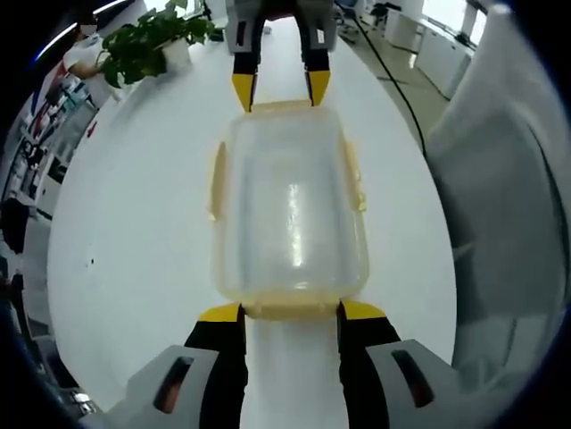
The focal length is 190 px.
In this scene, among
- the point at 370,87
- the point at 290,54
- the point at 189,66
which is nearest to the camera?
the point at 370,87

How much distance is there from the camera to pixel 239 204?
208 millimetres

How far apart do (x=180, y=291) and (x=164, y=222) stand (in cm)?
9.4

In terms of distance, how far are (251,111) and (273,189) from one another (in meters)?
0.092

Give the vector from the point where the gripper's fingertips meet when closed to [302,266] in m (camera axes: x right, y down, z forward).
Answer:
(0.015, 0.000, 0.057)

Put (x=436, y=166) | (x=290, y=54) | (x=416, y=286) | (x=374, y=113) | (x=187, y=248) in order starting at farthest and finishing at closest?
(x=290, y=54) > (x=374, y=113) > (x=436, y=166) > (x=187, y=248) > (x=416, y=286)

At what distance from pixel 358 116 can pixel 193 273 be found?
31.5cm

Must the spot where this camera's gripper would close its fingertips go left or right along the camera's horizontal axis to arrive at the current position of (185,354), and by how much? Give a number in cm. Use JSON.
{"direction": "left", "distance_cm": 3.7}

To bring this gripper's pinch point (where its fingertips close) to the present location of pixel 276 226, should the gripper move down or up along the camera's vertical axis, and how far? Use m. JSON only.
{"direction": "up", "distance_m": 0.039}

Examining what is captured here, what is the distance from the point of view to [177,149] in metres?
0.256

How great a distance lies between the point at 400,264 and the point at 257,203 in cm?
17.4

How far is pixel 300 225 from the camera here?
0.196 metres

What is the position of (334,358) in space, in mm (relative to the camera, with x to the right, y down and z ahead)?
(46, 149, 152)

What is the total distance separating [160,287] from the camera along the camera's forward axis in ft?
0.614

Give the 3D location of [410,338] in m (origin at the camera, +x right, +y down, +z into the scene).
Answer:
(0.137, 0.140, 0.149)

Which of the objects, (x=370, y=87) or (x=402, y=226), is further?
(x=370, y=87)

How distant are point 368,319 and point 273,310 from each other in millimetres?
60

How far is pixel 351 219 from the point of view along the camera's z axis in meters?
0.195

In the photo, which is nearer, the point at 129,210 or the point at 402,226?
the point at 402,226

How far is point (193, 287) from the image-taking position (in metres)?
0.186

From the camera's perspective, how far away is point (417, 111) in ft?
4.412

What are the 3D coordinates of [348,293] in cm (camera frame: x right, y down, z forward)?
(5.8, 7.8, 17.2)

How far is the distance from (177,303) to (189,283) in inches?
1.31

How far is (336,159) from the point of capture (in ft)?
0.717

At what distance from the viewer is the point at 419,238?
186 mm

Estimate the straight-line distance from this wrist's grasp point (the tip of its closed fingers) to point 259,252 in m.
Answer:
0.071

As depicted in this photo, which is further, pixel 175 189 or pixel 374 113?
pixel 374 113
